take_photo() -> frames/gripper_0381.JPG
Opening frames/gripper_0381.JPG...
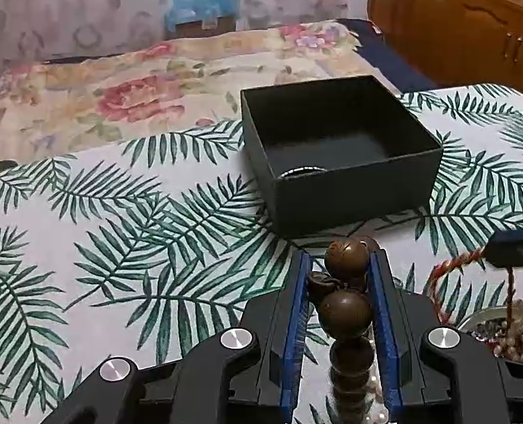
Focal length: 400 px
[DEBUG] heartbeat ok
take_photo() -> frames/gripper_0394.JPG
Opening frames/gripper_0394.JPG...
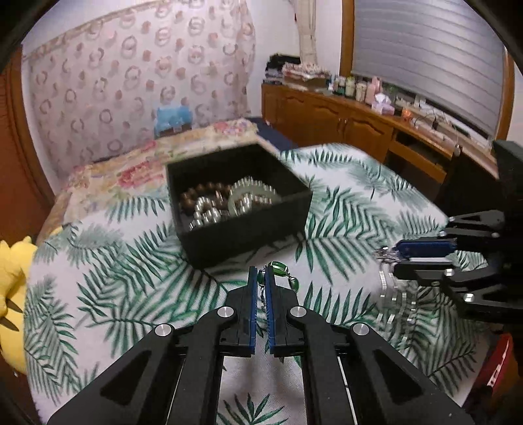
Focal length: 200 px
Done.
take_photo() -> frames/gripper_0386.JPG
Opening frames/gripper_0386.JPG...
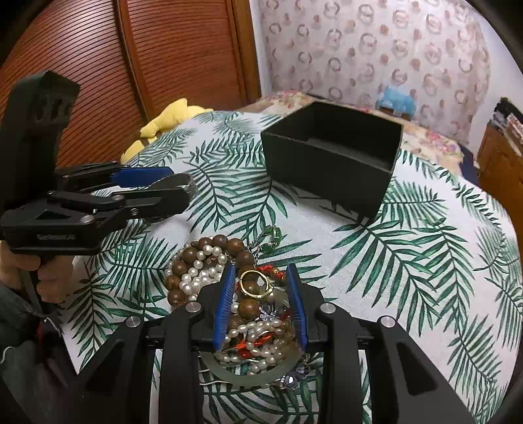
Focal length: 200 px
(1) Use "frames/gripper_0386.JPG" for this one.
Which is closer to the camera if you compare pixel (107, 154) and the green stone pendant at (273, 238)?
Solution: The green stone pendant at (273, 238)
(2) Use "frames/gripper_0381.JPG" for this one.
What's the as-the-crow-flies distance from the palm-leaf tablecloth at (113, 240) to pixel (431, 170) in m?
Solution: 0.247 m
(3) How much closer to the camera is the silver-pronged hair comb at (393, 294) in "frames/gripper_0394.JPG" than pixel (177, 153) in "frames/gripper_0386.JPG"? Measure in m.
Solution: 0.137 m
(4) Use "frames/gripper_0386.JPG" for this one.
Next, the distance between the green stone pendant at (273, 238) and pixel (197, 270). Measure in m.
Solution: 0.069 m
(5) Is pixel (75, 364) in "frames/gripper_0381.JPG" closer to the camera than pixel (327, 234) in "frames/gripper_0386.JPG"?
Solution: No
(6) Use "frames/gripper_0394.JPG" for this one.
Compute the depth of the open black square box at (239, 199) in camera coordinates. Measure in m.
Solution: 0.228 m
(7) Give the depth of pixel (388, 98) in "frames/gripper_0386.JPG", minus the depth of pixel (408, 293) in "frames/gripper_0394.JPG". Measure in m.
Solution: 1.159 m
